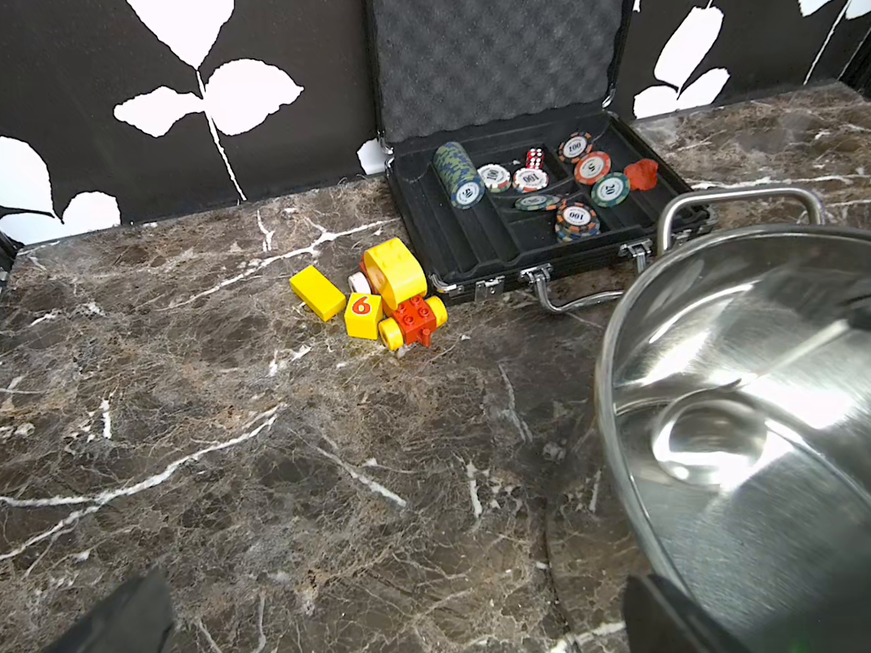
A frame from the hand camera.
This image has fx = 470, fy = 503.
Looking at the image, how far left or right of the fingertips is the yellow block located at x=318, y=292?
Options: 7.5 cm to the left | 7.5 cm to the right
7.5 cm to the left
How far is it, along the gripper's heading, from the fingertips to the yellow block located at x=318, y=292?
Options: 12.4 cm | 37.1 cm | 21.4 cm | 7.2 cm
37.1 cm
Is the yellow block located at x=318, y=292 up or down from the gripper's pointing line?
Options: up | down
down
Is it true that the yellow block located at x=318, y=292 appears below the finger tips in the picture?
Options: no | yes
no
